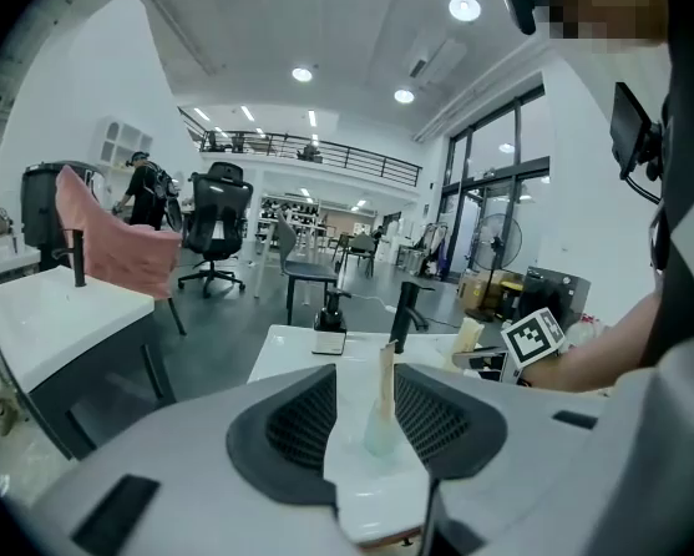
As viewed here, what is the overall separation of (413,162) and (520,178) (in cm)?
391.8

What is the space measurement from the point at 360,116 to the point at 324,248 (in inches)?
183.62

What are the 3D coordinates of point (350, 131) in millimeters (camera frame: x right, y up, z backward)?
(49, 4836, -5236)

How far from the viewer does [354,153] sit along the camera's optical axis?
5.261 meters

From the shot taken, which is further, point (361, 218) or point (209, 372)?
point (361, 218)

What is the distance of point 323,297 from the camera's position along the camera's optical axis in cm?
206.1

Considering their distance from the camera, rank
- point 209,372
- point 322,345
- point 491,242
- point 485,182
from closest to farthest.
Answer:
point 322,345 → point 209,372 → point 491,242 → point 485,182

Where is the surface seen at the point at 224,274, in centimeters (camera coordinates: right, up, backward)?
(-124.2, 2.7, -174.5)

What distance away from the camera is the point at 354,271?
375.9 cm

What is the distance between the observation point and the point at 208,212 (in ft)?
4.410

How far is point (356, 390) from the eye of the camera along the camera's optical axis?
0.315 meters

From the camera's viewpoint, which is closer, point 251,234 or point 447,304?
point 447,304

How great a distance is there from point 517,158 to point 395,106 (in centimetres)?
400.9

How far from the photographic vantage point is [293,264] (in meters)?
1.399

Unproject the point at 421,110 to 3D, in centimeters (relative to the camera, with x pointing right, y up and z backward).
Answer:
(214.1, 502.9, -417.2)

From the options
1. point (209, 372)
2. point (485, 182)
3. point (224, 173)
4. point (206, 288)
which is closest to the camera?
point (209, 372)

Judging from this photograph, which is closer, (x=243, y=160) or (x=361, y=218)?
(x=243, y=160)

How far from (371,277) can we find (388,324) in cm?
186.7

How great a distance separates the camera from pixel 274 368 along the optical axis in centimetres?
32.8

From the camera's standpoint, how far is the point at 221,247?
4.846 ft

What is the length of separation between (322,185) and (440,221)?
3941 mm

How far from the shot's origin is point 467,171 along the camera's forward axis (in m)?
3.746

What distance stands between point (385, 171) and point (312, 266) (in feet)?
18.164
